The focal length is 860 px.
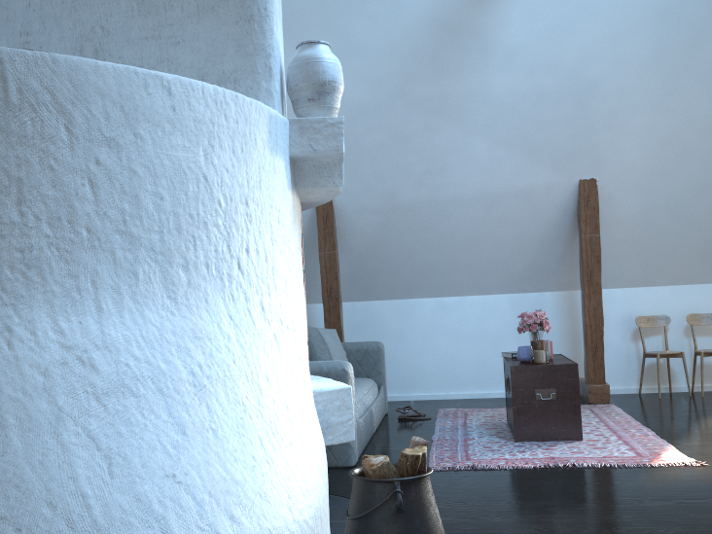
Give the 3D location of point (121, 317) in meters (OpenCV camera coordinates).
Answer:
(-0.56, 0.12, 2.04)

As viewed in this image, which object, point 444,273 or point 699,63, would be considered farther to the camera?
point 444,273

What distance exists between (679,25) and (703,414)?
112 inches

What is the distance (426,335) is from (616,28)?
3191 mm

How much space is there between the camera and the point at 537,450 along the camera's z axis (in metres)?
5.29

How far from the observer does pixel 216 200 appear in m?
2.37

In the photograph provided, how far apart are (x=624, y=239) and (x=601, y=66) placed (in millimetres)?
1689

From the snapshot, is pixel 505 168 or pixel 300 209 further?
pixel 505 168

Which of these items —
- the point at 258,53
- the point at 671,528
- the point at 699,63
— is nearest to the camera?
the point at 258,53

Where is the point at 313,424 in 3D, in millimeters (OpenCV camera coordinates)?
(-135, 500, 2736)

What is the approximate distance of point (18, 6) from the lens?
2.99 meters

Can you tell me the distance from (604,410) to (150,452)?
5.53 meters

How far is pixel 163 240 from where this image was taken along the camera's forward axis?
219 centimetres

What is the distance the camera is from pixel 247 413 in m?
2.21

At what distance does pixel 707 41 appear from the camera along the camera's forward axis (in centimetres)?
646

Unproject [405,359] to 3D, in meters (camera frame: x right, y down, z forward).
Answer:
(0.46, 0.87, 8.16)

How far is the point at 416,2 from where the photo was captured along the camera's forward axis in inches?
251

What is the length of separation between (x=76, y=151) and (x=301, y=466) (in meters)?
1.02

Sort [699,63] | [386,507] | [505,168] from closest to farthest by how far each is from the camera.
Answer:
[386,507], [699,63], [505,168]

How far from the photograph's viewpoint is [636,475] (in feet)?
14.8

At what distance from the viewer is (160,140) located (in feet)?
7.26

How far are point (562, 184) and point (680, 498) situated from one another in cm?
375

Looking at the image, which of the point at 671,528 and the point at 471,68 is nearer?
the point at 671,528
